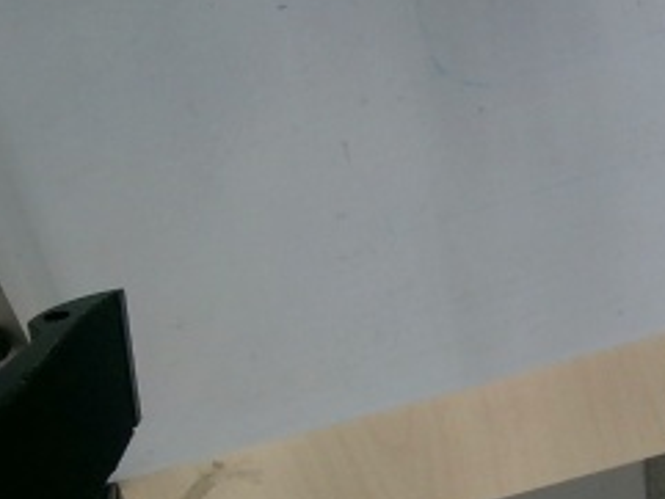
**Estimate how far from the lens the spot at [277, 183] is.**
37.0 centimetres.

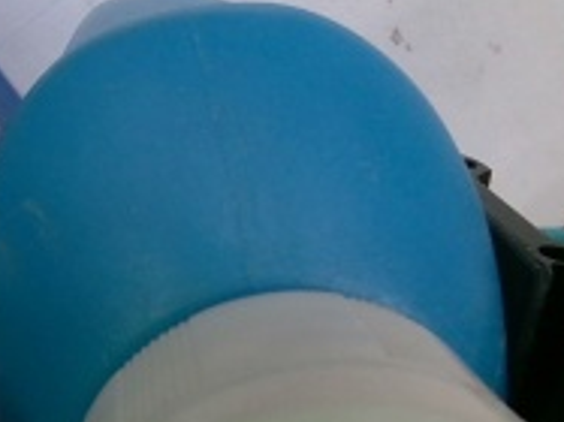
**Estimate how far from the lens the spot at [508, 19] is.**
39.7 centimetres.

